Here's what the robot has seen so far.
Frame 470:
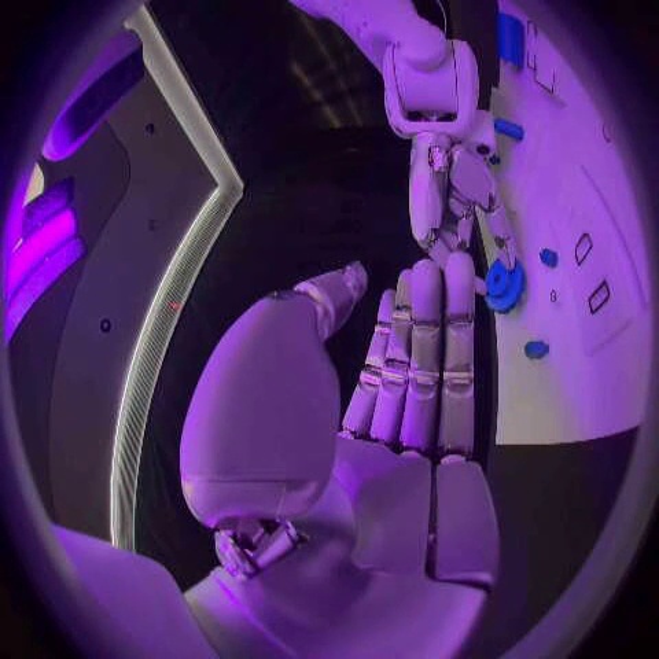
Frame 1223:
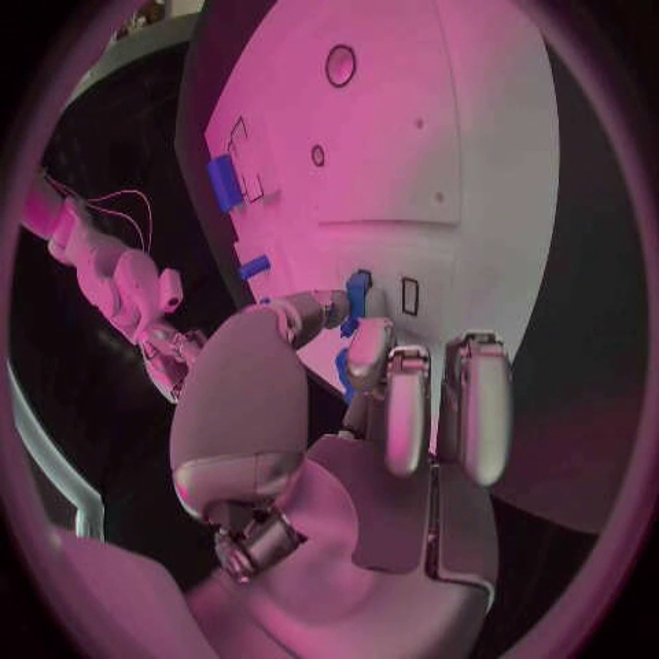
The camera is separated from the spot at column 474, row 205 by 7.0 centimetres.
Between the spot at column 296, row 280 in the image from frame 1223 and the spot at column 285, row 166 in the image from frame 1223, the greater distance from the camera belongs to the spot at column 296, row 280 in the image from frame 1223.
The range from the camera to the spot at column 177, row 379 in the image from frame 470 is 83.7 centimetres.
